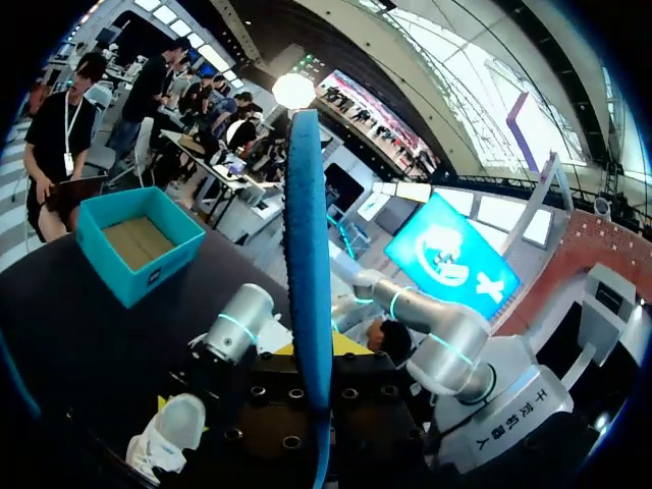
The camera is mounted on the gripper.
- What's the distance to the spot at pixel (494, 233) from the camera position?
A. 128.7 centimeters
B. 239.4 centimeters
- B.
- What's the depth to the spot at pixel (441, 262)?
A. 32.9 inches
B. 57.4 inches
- B.
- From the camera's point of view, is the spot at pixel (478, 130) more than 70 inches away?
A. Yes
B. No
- A.
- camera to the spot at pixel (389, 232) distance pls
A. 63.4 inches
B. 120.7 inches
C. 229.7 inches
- C.
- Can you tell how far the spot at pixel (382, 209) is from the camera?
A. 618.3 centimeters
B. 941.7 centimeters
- A.
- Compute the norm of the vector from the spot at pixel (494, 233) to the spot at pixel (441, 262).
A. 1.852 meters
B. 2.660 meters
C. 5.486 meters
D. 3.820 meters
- A.
